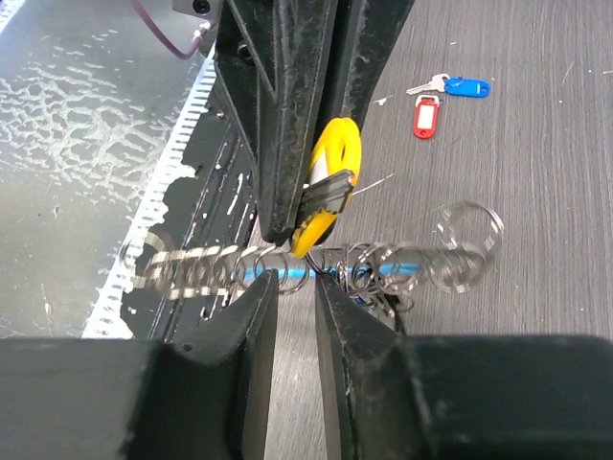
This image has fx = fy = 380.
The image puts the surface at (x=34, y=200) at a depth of seventeen inches.
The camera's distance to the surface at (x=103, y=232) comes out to sixteen inches.
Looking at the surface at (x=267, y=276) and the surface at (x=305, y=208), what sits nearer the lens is the surface at (x=305, y=208).
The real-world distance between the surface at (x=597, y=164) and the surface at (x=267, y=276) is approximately fifteen inches.
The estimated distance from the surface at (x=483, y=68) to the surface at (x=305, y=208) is seventeen inches.
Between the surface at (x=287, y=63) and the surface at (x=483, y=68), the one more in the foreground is the surface at (x=287, y=63).
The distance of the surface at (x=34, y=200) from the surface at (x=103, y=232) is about four inches.
